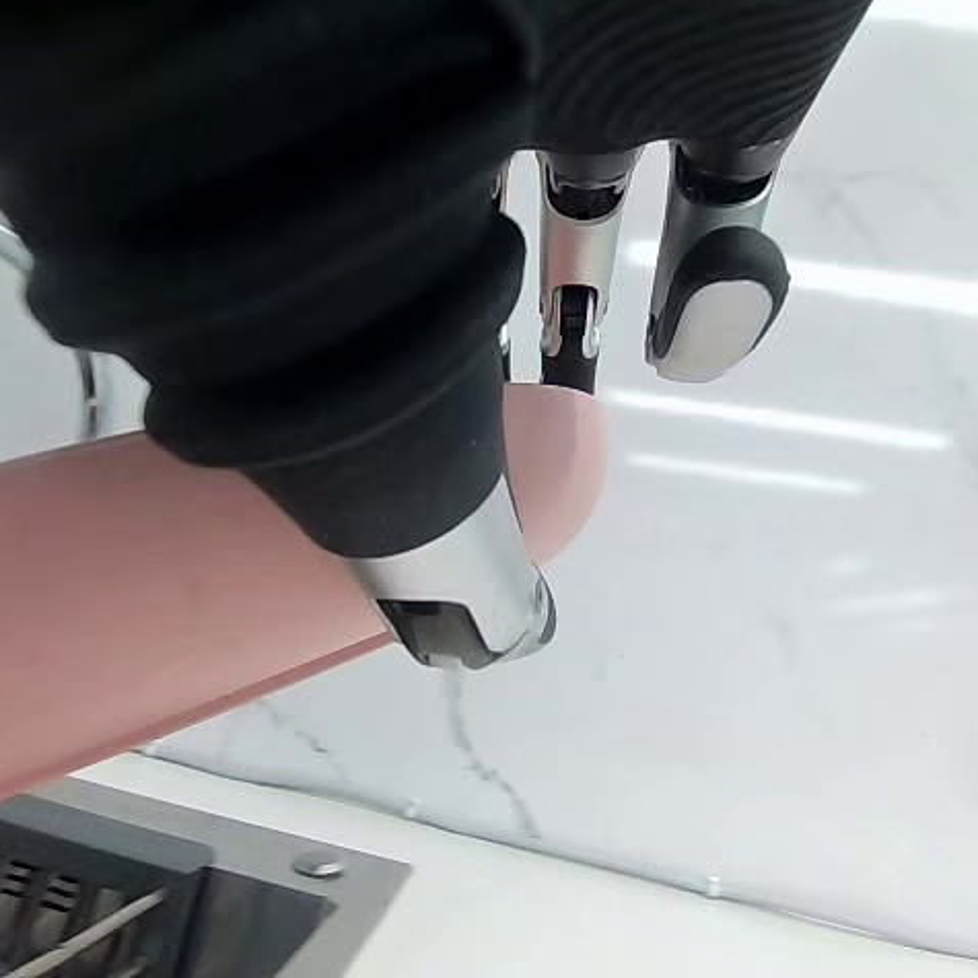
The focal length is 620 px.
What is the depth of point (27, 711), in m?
0.086
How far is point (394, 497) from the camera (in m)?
0.065
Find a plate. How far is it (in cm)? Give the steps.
Position in the image: (83, 587)
Opposite edges: (19, 459), (116, 750)
Size in pixels = sqrt((116 - 19)^2 + (750 - 459)^2) = 307 px
Physical size ≈ 4.6 cm
Depth = focal length * physical size / size in pixels = 620 * 4.6 / 307 = 9.3 cm
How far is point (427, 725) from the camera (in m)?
0.486
